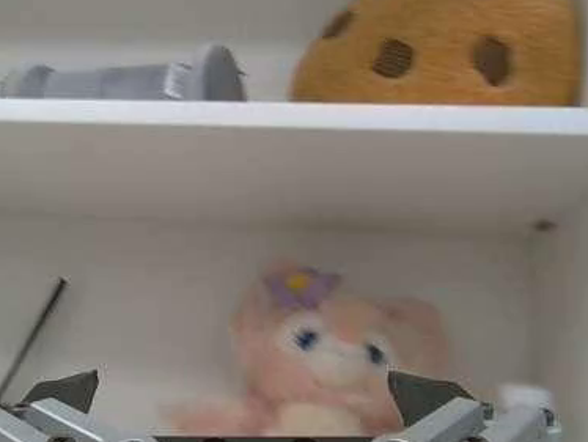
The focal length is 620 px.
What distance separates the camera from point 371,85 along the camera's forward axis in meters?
0.072

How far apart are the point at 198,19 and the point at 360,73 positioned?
36mm

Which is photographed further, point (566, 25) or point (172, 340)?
point (172, 340)

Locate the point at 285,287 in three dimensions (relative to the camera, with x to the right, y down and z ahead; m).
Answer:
(-0.001, 0.009, 0.083)

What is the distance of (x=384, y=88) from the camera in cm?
7.1

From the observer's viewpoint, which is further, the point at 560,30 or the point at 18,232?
the point at 18,232

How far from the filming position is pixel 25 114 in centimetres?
5.8

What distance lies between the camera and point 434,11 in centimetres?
7.2

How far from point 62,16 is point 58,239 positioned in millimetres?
38

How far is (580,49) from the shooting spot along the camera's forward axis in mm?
68

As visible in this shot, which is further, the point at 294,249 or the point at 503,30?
the point at 294,249

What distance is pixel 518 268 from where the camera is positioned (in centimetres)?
8.9

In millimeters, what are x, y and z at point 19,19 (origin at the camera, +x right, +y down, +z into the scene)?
(-46, -34, 100)

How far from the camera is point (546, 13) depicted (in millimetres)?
67

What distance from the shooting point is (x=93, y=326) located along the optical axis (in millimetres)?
90

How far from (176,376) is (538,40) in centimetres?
6.2

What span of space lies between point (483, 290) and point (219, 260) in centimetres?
3.7

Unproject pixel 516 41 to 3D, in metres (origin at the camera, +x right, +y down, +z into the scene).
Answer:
(0.022, -0.018, 0.067)

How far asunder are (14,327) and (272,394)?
0.140ft

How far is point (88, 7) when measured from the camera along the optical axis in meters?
0.099
